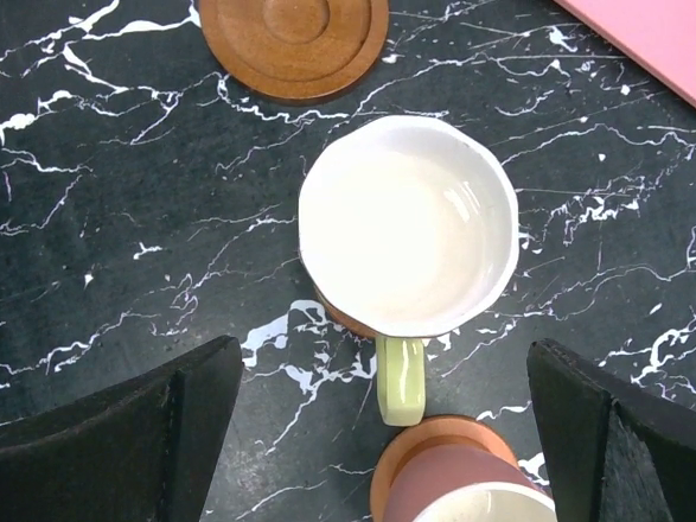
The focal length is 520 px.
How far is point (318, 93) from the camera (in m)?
0.30
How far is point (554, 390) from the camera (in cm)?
12.5
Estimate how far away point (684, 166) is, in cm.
33.3
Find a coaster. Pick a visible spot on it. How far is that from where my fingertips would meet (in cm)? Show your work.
Where the fingertips would meet: pixel (381, 348), depth ≈ 14.9 cm
Coaster: pixel (298, 45), depth ≈ 30.1 cm
Ahead = object depth − fingertip depth = 30.1 − 14.9 = 15.2 cm
Right of the fingertips ≈ -5.7 cm
Down from the fingertips ≈ -16.0 cm
Total distance = √(ahead² + right² + down²) = √(15.2² + (-5.7)² + (-16.0)²) = 22.8 cm
